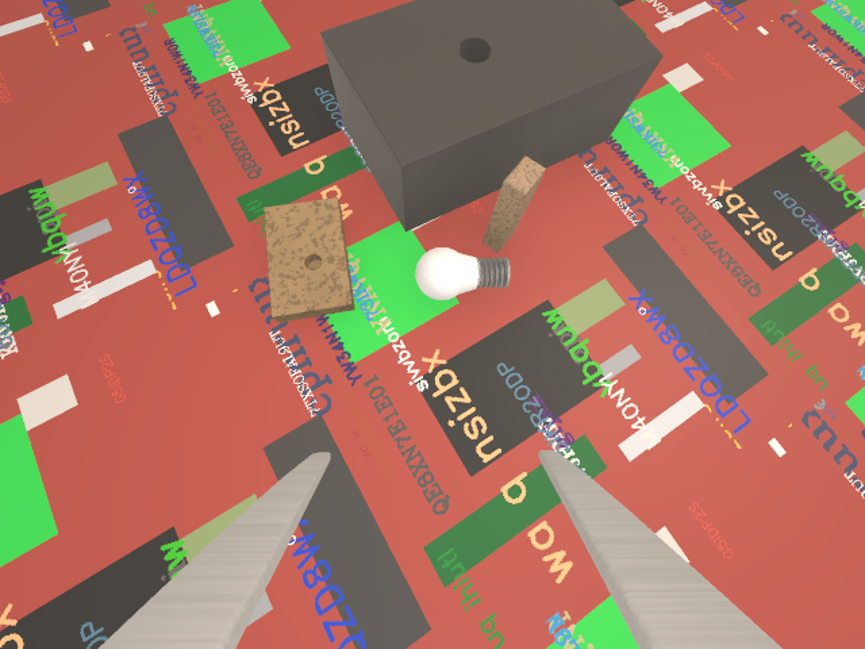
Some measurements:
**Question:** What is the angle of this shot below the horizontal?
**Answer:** 74 degrees

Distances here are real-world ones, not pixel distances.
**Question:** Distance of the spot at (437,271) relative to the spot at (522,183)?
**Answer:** 6 cm

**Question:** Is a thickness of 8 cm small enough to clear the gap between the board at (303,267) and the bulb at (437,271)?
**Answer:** no

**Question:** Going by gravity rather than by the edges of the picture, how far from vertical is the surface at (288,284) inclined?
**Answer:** 90 degrees

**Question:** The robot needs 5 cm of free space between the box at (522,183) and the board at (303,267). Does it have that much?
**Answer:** yes

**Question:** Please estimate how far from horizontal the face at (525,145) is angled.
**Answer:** 90 degrees

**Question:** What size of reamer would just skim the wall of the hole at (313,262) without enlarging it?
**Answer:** 1 cm

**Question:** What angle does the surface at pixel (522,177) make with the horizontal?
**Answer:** 0 degrees

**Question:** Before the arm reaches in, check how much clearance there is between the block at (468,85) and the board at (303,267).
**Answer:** 3 cm

